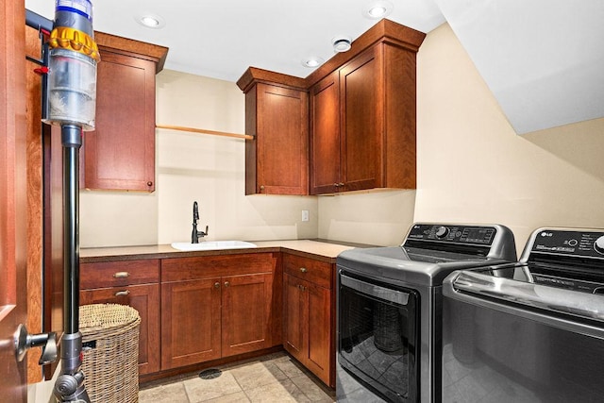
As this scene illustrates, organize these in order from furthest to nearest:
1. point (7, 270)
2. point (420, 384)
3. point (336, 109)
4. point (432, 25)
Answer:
point (336, 109), point (432, 25), point (420, 384), point (7, 270)

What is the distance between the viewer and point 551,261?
1.38 m

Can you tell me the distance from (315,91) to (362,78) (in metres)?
0.71

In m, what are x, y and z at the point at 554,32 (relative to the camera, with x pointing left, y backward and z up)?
(-0.99, -1.35, 0.66)

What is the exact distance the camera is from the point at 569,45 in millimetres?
1347

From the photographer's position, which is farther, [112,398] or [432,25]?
[432,25]

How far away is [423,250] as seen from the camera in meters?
1.81

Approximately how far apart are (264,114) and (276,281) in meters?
1.44

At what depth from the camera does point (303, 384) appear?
2.33 m

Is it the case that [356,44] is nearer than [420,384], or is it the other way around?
[420,384]

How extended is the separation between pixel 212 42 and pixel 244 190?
1293 millimetres

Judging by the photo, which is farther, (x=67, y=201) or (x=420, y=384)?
(x=420, y=384)

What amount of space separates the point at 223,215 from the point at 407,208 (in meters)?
1.62

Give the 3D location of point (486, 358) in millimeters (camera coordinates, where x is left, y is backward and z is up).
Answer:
(-575, -1077, -488)

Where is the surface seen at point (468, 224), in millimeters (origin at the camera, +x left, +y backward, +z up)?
(-856, -1775, -116)

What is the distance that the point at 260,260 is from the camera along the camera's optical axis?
2670mm

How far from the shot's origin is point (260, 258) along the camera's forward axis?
2674 millimetres

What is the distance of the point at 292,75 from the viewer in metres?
3.11

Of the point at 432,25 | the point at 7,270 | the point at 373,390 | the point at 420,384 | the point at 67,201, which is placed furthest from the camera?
the point at 432,25

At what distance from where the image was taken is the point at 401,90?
7.75 ft

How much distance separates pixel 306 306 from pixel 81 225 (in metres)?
1.78

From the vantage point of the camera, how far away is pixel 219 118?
3162 mm

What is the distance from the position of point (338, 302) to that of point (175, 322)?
122 centimetres
